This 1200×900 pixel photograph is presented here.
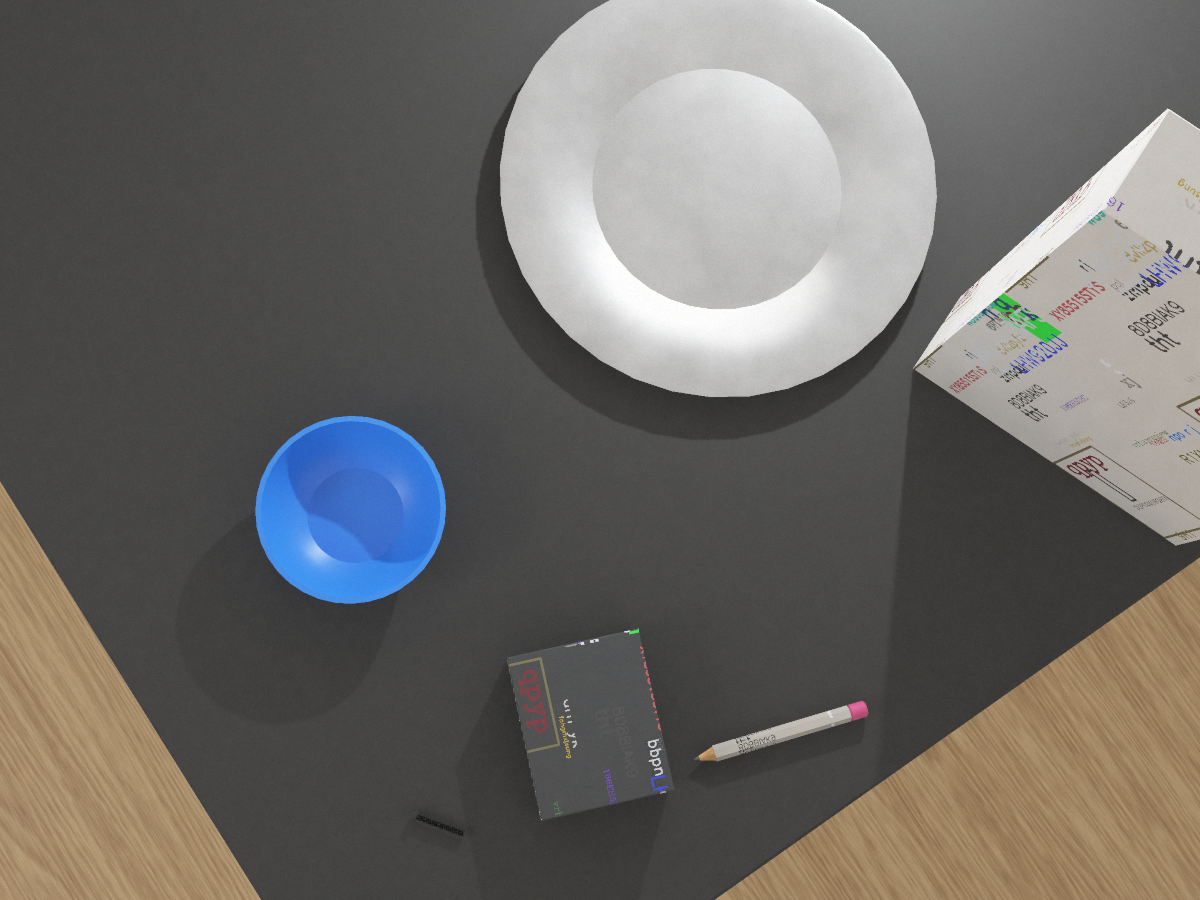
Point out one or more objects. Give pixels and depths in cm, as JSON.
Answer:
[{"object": "pencil", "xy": [785, 732], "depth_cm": 92.2}, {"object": "bolt", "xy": [435, 823], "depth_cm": 90.6}]

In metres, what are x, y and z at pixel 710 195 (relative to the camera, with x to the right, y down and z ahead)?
(0.067, -0.154, 0.976)

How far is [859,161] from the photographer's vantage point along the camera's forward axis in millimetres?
981

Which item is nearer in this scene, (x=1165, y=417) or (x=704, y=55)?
(x=1165, y=417)

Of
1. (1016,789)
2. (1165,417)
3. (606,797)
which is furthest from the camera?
(1016,789)

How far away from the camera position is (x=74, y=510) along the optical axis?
92.7 cm

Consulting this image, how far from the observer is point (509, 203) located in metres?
0.956

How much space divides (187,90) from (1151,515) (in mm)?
625

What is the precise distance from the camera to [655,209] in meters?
0.973

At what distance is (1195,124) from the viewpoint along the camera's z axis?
1.007m

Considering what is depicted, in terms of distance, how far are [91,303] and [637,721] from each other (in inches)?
15.76

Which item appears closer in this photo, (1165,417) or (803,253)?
(1165,417)

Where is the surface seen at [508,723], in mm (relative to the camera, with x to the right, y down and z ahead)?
(-52, 156, 922)

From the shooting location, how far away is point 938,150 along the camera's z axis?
3.260 ft

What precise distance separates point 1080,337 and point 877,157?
23.8cm

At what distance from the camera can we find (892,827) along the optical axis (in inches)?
71.85

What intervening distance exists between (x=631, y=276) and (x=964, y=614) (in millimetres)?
280

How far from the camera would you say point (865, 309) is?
3.152ft
